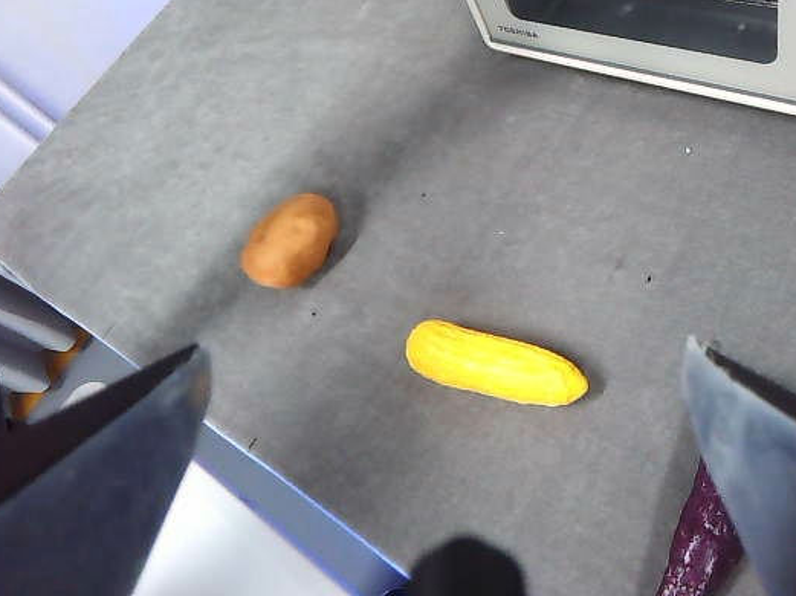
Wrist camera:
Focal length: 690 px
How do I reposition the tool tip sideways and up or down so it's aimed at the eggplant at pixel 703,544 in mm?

right: 135 / down: 227

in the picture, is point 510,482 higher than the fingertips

no

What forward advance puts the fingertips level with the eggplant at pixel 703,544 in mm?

174

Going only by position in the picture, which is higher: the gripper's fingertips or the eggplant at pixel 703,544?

the gripper's fingertips

